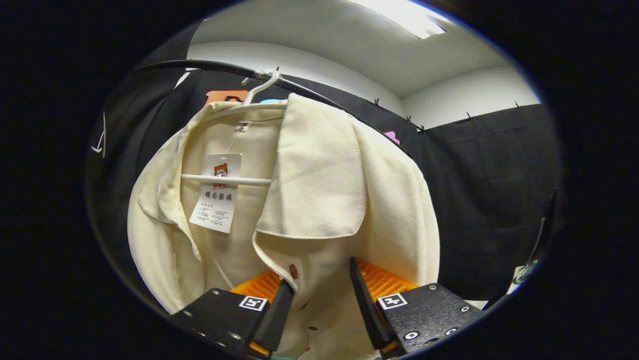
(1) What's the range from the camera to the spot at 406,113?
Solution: 188 cm
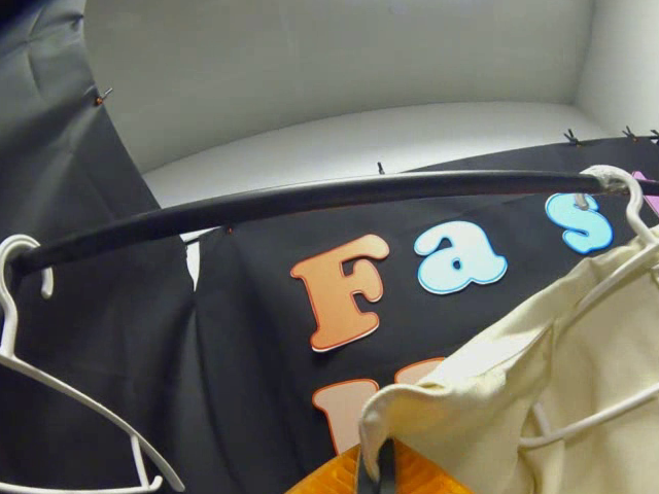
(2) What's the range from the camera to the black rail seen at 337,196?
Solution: 18 cm
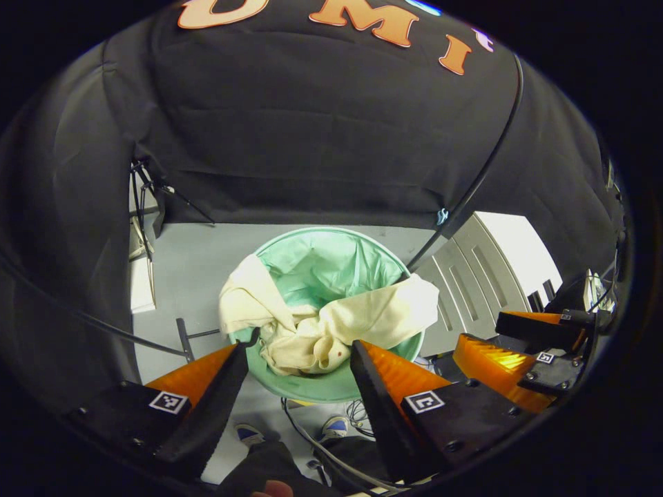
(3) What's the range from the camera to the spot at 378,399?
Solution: 8 cm
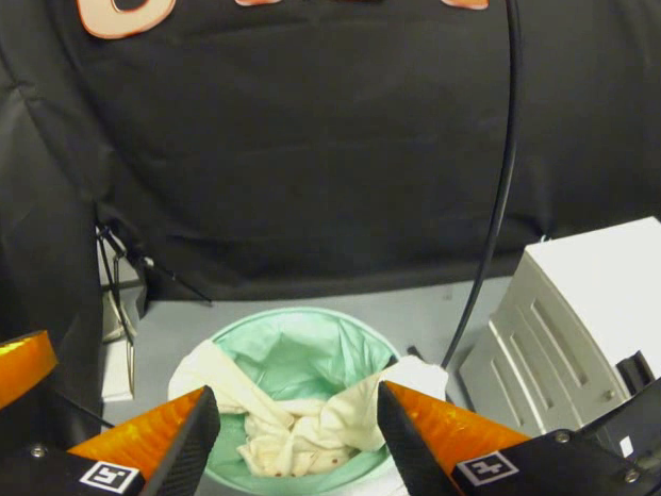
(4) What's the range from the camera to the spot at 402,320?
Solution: 116 cm
